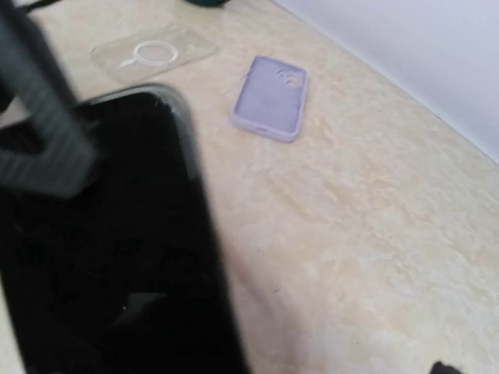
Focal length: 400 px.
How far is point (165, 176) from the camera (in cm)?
10.5
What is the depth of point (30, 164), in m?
0.102
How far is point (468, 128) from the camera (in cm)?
55.6
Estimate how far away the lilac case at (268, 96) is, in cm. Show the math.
True size ≈ 7.6 cm
Edges: (242, 88), (303, 108)
Size in the image = √((303 − 242)² + (108 − 88)²) = 64 px
Depth = focal length × true size ÷ size in the image = 400 × 7.6 ÷ 64 = 47.5 cm
